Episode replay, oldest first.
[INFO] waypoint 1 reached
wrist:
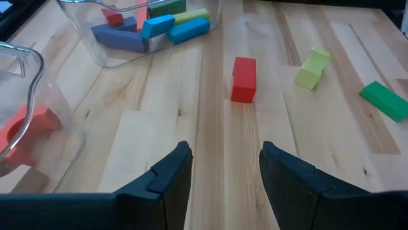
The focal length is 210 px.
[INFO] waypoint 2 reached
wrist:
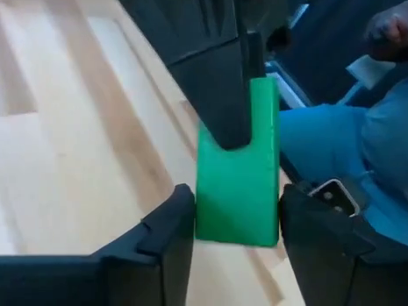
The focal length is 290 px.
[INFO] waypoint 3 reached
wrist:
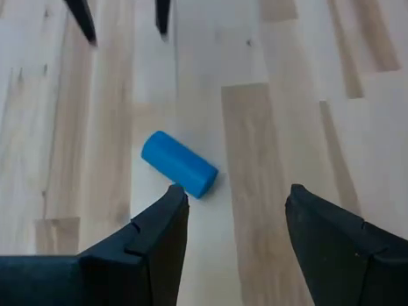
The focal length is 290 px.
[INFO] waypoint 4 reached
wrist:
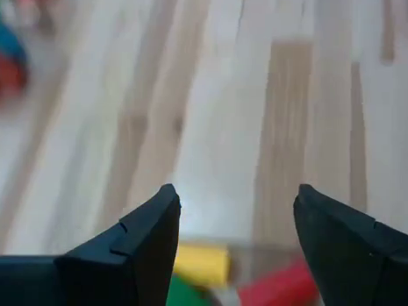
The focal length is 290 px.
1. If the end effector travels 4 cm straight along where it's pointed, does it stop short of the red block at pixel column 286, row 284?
Yes
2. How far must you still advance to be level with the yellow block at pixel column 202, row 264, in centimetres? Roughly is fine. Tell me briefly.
10 cm in the pointing direction.
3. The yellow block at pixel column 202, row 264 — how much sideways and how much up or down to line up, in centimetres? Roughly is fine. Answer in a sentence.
Shift it 2 cm left and 12 cm down.
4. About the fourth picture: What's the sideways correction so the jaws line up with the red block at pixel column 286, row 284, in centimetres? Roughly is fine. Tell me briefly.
Estimate: 5 cm right.
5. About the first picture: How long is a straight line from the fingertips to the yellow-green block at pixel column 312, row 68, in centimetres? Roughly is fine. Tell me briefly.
roughly 26 cm
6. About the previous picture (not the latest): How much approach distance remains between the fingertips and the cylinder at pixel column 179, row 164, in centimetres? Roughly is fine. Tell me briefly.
Close to 11 cm.
